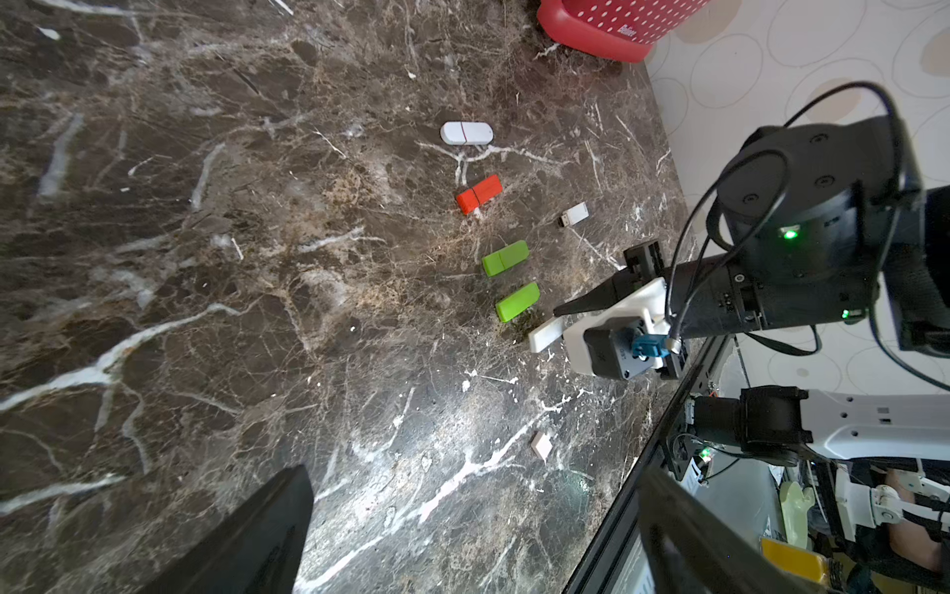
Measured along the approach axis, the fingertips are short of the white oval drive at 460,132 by 27.1 cm.
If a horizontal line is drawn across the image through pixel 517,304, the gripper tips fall below it.
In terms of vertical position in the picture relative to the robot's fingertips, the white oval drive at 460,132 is further up.
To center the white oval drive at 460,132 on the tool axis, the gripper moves 0.9 cm left and 7.6 cm up.
